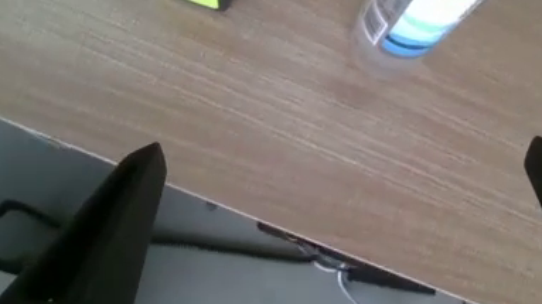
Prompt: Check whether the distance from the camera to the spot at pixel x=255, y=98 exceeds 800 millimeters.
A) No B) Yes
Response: A

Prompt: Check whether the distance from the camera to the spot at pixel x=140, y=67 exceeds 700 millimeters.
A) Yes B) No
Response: B

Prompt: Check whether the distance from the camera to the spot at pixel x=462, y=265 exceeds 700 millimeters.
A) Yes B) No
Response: B

